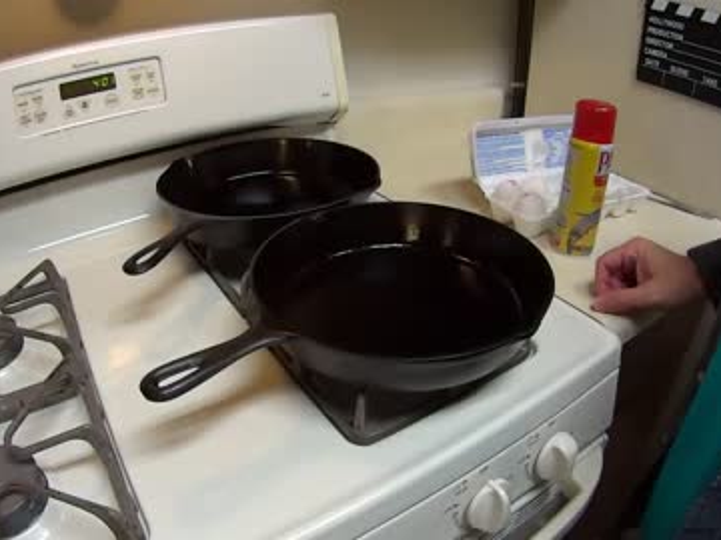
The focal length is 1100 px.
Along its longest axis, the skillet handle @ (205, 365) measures 140 millimetres.
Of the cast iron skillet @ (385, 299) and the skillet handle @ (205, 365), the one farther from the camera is the cast iron skillet.
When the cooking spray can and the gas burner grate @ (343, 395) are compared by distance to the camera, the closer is the gas burner grate.
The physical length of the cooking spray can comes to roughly 179 millimetres.
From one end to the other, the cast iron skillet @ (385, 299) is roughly 449 millimetres.
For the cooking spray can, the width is 50 millimetres.
